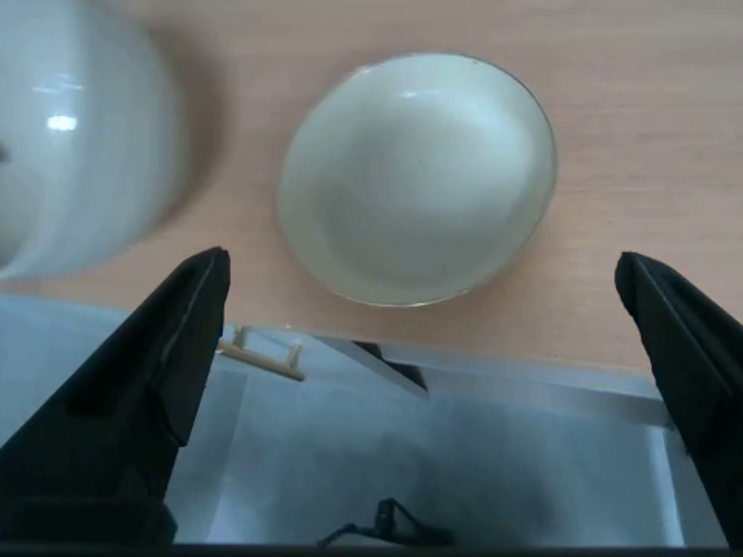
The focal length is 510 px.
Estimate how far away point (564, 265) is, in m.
0.24
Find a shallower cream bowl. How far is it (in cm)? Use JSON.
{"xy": [417, 177], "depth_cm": 27.9}
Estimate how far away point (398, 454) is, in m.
0.96
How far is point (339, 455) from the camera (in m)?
1.00
